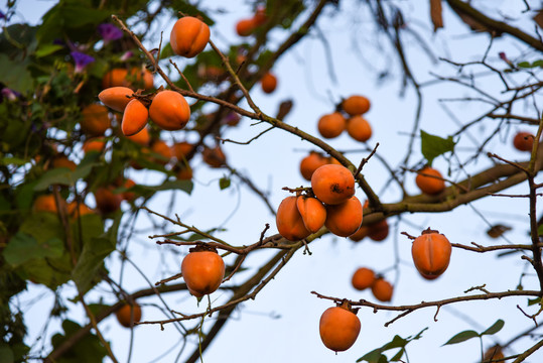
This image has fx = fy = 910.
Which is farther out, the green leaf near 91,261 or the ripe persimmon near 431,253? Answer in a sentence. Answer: From the camera's viewpoint, the farther of the green leaf near 91,261 and the ripe persimmon near 431,253 is the green leaf.
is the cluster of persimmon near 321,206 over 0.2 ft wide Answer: Yes.
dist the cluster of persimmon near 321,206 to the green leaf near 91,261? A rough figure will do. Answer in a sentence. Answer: The cluster of persimmon near 321,206 and the green leaf near 91,261 are 2 ft apart.
